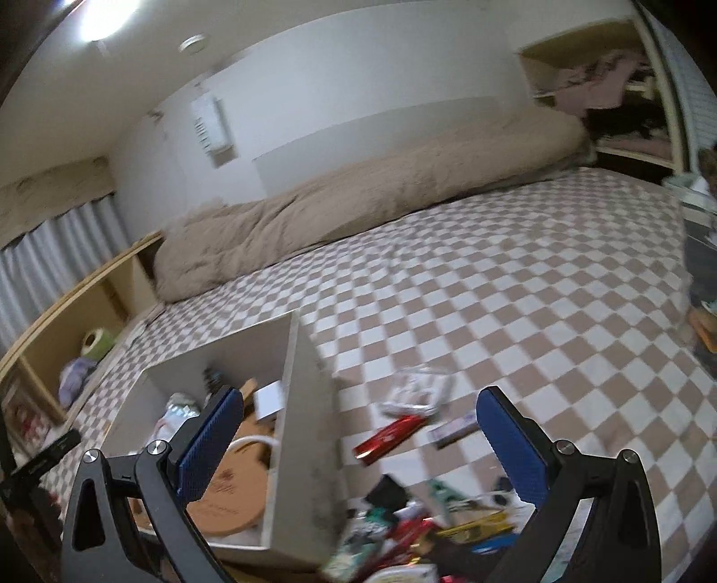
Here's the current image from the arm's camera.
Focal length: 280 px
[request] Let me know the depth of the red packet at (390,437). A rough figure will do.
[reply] 10 inches
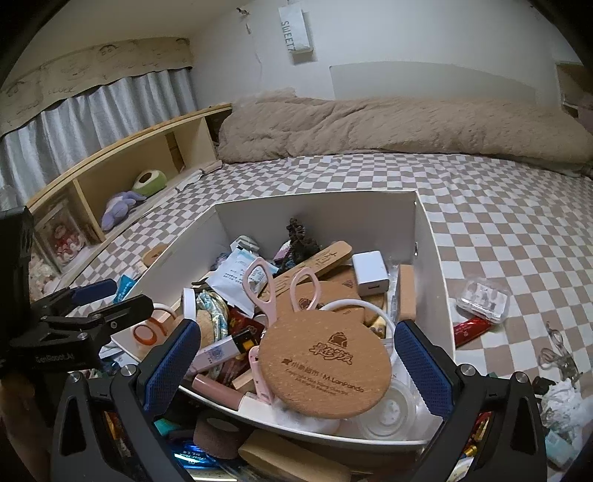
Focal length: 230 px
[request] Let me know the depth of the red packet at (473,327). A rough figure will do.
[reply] 8 inches
